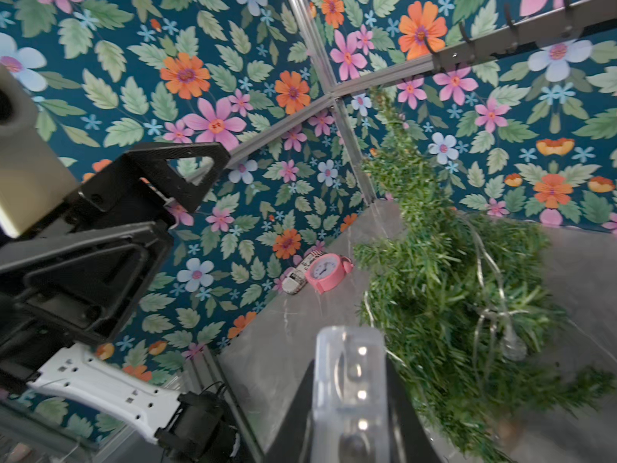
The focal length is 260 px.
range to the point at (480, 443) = 203mm
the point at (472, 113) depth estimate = 559mm
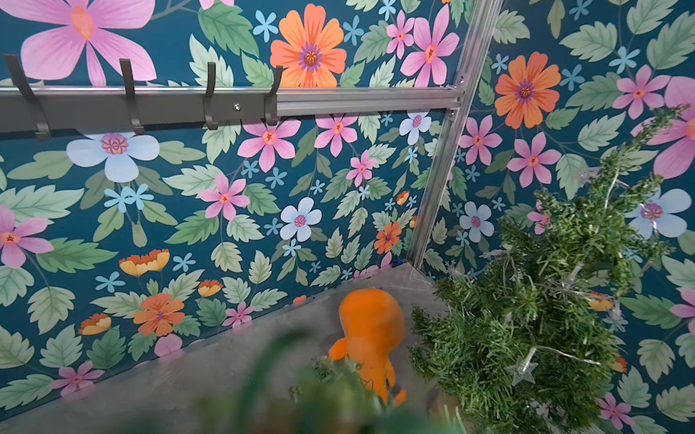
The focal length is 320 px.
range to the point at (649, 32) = 425mm
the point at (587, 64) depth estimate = 489mm
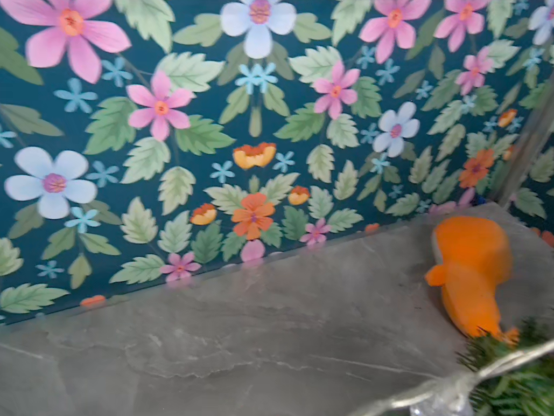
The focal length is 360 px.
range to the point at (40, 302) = 503mm
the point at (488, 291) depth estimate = 523mm
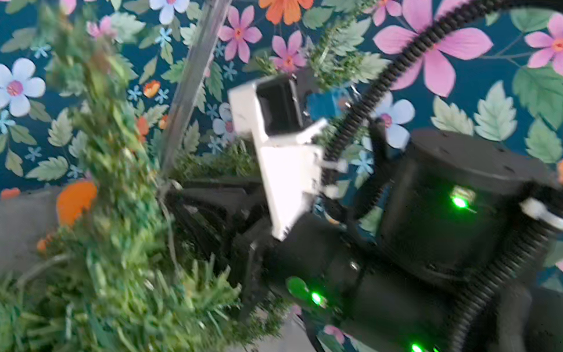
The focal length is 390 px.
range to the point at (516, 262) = 196mm
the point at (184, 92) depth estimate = 801mm
